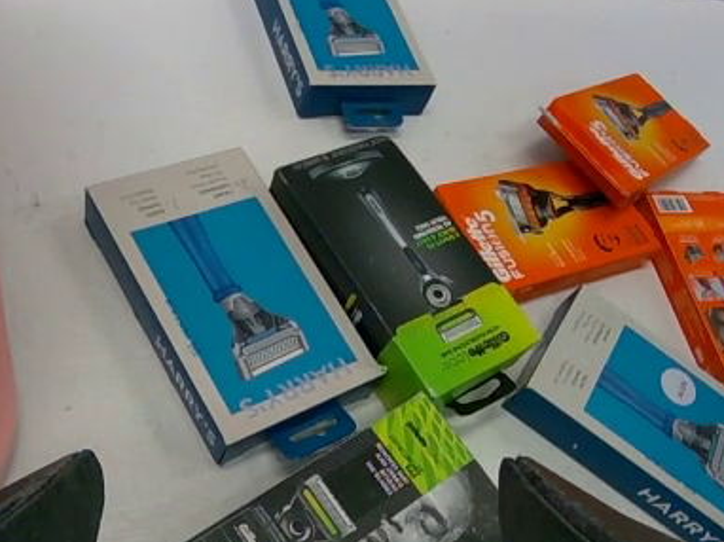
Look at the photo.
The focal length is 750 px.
Report the longest visible dimension of the black-lime pack near x=438, y=321. [centimeters] Answer in JSON.
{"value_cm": 20}

Where along the depth axis is the black-lime pack near x=438, y=321, counting from the camera in centimeters? Answer in JSON.
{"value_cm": 47}

Distance between the blue pack near x=345, y=50 and the black-lime pack near x=438, y=321 please
[centimeters] Answer in JSON.
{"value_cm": 26}

